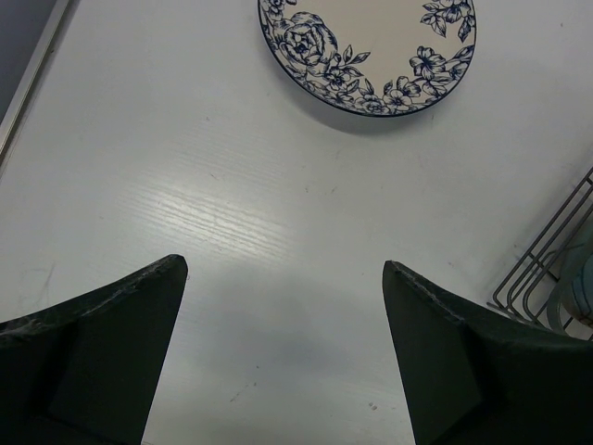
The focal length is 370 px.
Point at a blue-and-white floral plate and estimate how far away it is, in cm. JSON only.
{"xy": [373, 57], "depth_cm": 35.3}
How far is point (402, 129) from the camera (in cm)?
37.7
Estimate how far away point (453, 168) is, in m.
0.38
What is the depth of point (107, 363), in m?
0.09
